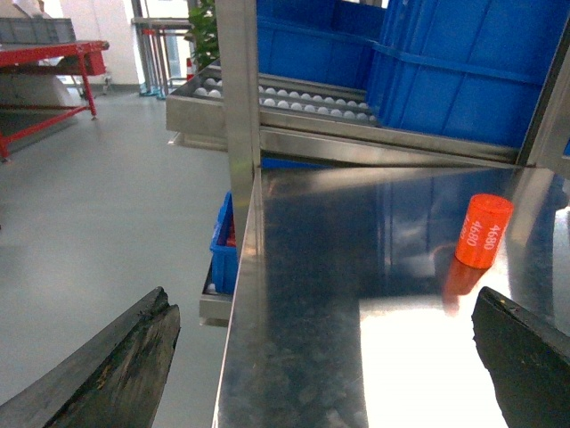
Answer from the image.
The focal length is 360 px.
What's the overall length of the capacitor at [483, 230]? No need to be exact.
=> Looks like 95 millimeters.
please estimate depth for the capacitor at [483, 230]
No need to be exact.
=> Its depth is about 427 millimeters.
